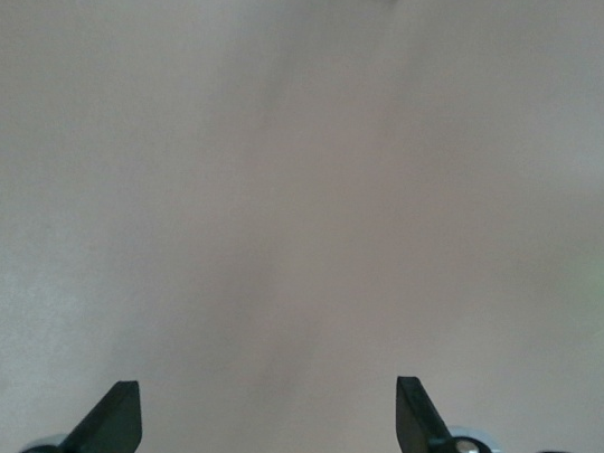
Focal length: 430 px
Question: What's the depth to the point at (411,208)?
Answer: It's 376mm away.

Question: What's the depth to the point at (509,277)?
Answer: It's 424mm away.

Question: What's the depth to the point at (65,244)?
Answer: It's 311mm away.

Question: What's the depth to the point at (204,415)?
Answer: It's 377mm away.

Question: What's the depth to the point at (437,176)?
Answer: It's 375mm away.

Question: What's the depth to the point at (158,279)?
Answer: It's 335mm away.

